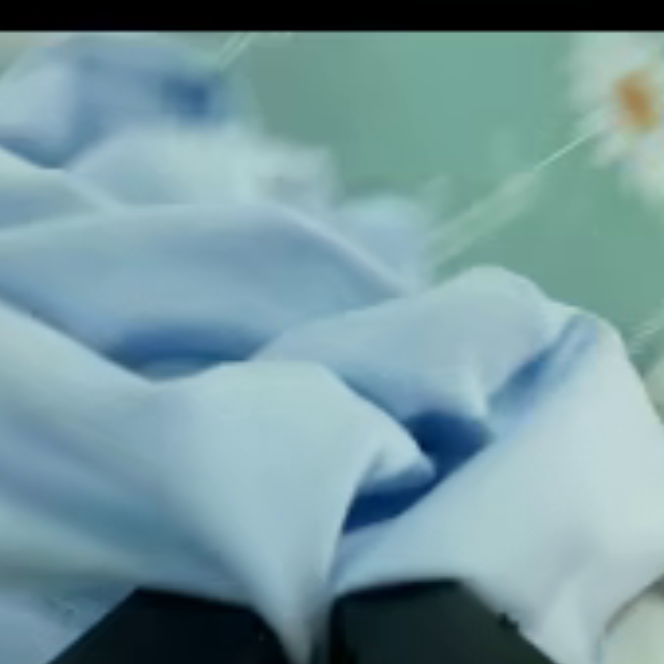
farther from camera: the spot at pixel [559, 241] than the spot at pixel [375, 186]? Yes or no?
yes
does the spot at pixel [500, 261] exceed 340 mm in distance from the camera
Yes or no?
yes
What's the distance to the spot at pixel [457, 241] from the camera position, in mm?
around 453 mm
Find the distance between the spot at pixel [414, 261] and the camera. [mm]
around 433 mm
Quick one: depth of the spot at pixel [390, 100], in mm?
around 438 mm
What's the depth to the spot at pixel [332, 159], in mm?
around 411 mm
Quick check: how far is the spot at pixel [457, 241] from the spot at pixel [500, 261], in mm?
around 31 mm
